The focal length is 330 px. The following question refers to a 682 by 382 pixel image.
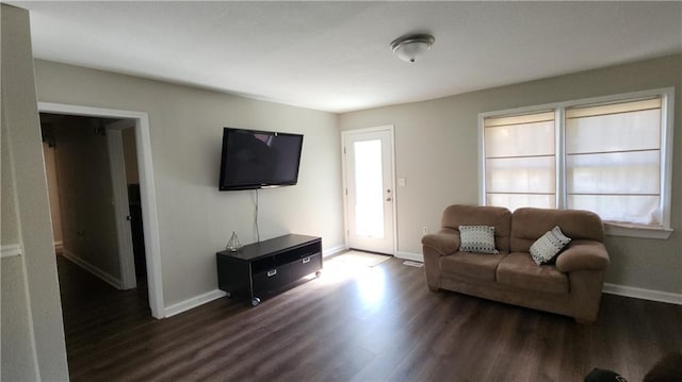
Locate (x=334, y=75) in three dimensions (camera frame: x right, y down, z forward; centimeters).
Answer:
(-7, -110, 309)

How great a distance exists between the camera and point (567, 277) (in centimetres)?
275

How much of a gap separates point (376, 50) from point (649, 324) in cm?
315

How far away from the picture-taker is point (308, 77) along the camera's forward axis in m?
3.14

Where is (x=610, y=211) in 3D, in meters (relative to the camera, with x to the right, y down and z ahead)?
(2.74, 0.21, 3.31)

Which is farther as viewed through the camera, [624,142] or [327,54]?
[624,142]

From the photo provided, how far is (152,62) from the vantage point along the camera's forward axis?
2602mm

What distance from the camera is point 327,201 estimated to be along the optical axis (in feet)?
16.8

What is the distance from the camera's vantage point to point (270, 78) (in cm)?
315

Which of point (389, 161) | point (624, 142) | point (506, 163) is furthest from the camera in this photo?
point (389, 161)

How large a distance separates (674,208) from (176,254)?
4.75 meters

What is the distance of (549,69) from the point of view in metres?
3.17

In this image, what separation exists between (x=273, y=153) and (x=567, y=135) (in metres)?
3.27

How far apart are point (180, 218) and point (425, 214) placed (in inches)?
121

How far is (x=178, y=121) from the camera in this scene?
326 centimetres

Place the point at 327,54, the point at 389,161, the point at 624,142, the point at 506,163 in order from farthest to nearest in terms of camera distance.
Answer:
the point at 389,161
the point at 506,163
the point at 624,142
the point at 327,54

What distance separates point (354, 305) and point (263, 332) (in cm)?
92

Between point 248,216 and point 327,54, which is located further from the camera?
point 248,216

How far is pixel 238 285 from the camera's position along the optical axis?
135 inches

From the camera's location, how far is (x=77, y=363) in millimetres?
2453

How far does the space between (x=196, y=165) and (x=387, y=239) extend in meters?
2.90

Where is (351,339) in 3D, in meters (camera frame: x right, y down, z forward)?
(0.08, 1.21, 2.63)
